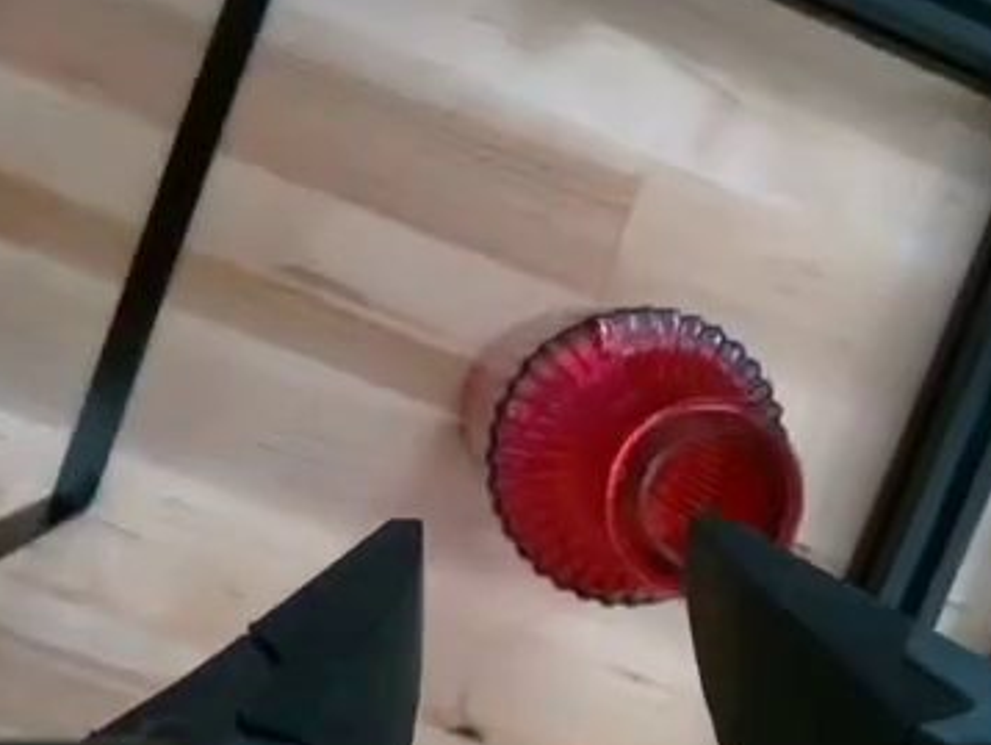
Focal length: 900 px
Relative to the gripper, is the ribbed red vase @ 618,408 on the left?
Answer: no
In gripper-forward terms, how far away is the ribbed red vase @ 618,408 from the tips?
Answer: 3.6 centimeters
